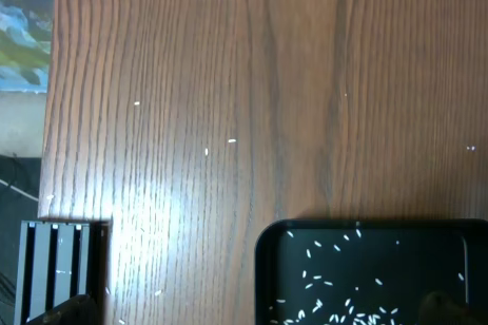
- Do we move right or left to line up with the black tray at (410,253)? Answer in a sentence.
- It's right for the black tray.
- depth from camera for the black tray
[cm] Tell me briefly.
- Close to 28.6 cm.
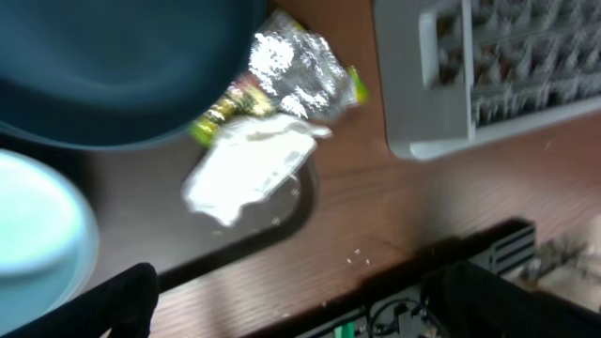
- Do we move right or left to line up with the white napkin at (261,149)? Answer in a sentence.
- It's left for the white napkin.
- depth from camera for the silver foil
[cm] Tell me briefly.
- Close to 25.9 cm.
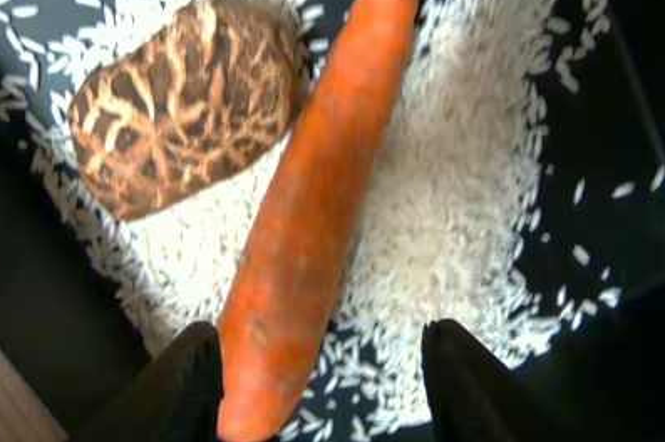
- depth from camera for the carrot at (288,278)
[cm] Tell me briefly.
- Close to 13.6 cm.
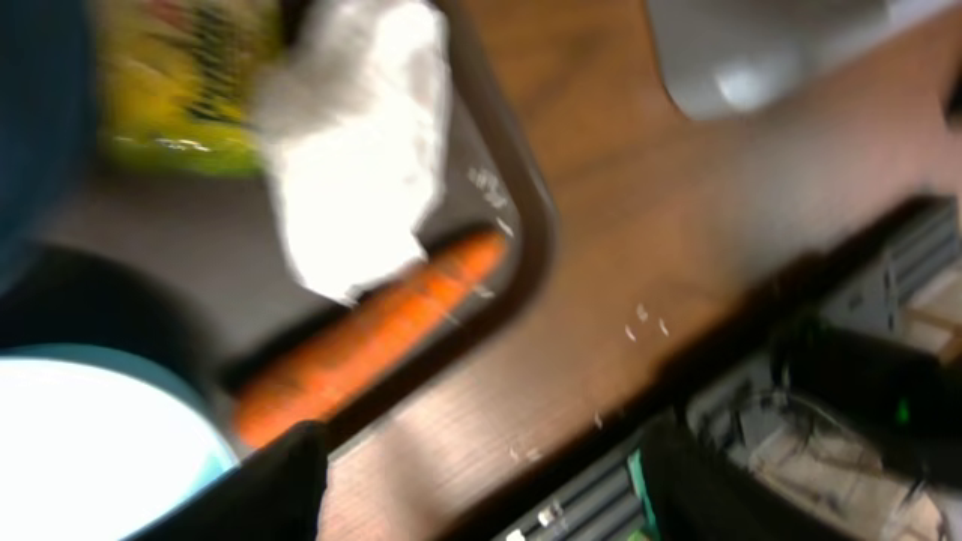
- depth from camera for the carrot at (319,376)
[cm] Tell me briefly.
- Close to 20.4 cm.
